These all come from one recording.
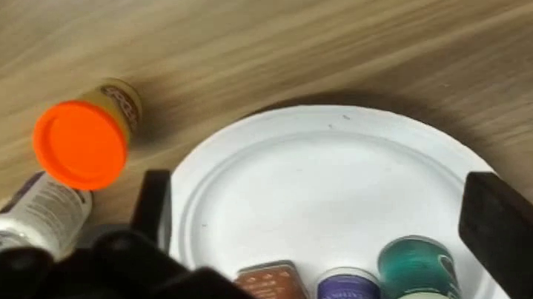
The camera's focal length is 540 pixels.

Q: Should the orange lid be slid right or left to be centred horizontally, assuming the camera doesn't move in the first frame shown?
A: Right
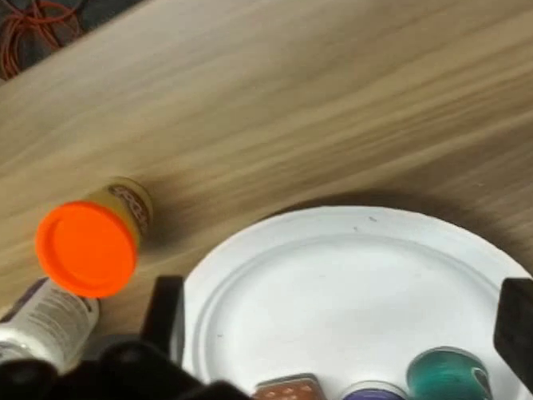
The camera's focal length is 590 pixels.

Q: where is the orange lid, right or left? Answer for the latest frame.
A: Left
